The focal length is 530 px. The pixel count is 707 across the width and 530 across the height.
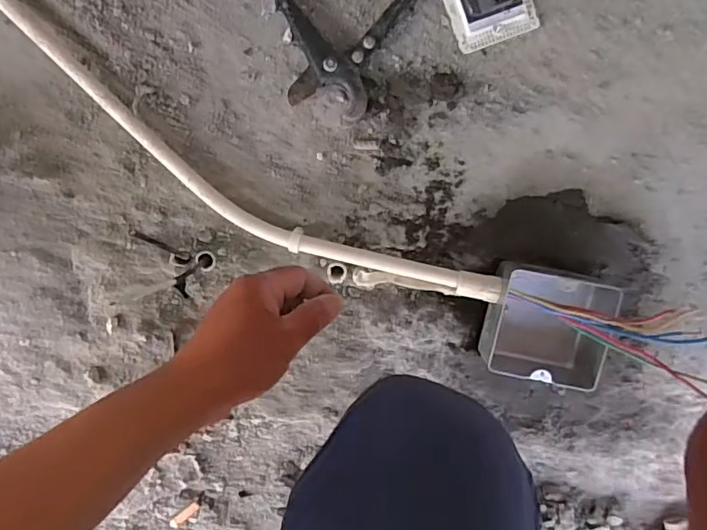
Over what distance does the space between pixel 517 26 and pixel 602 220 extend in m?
0.21

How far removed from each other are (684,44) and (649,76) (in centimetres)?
4.4

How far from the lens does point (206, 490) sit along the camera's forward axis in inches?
22.11

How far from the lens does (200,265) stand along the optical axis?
20.52 inches

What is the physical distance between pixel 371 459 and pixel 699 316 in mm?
422

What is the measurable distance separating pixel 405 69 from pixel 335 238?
182 mm

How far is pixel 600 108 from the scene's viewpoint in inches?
20.94

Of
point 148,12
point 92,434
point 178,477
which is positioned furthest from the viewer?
point 178,477

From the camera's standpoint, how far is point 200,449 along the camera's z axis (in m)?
0.55

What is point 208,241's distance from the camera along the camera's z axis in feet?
1.72

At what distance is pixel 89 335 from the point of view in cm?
52.6

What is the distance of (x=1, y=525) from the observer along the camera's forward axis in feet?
0.81

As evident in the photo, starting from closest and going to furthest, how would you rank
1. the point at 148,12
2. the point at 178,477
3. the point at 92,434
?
1. the point at 92,434
2. the point at 148,12
3. the point at 178,477

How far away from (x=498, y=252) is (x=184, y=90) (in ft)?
1.16

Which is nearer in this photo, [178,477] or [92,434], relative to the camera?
[92,434]

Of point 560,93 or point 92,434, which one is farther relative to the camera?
point 560,93

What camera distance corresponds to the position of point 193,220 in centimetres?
52.6

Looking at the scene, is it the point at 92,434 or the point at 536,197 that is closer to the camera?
the point at 92,434

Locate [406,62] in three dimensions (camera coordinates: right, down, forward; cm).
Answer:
(5.2, -20.2, 52.3)

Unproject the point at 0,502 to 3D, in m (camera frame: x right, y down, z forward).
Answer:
(-0.169, 0.113, 0.248)

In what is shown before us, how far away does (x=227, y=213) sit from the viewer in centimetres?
51.8

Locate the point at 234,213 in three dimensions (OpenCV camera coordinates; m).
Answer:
(-0.119, -0.052, 0.519)

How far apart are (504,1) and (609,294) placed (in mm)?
299
